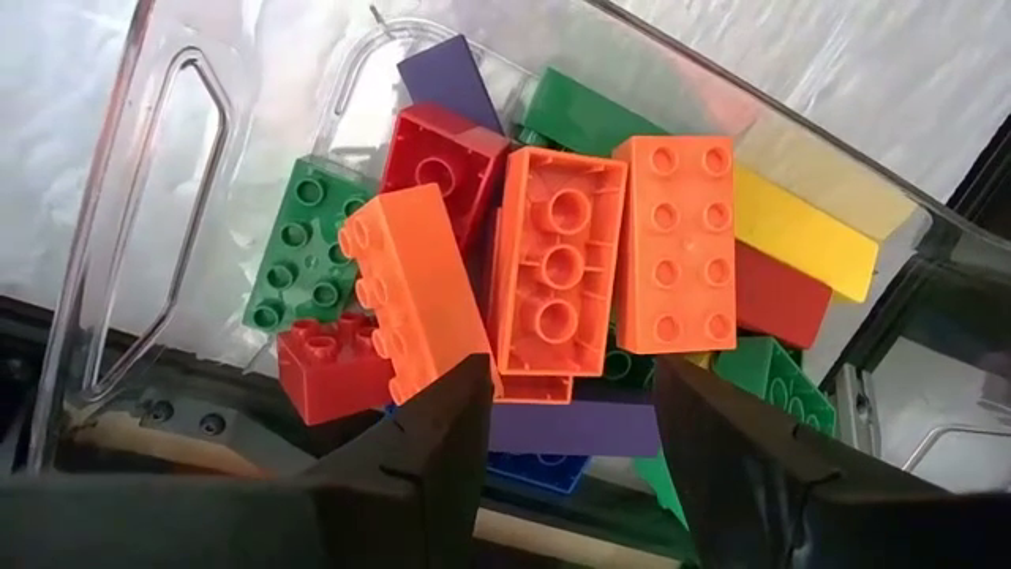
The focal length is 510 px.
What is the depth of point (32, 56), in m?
0.164
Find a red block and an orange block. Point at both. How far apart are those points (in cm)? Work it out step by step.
Red block: pixel (784, 299), depth ≈ 18.0 cm
Orange block: pixel (675, 302), depth ≈ 15.2 cm
Offset in the image plane ≈ 4.8 cm
Depth offset = 18.0 − 15.2 = 2.8 cm
Total distance = √(offset in the image plane² + depth offset²) = √(4.8² + 2.8²) = 5.6 cm
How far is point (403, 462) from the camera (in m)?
0.063
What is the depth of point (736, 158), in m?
0.208
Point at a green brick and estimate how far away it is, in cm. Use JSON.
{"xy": [307, 275], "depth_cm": 17.7}
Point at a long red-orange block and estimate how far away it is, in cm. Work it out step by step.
Position in the image: (563, 198)
Edges: (502, 258), (613, 273)
Span in the image = √((613 − 502)² + (273 − 258)²) = 112 px
True span ≈ 3.4 cm
Depth = focal length × true span ÷ span in the image = 510 × 3.4 ÷ 112 = 15.5 cm
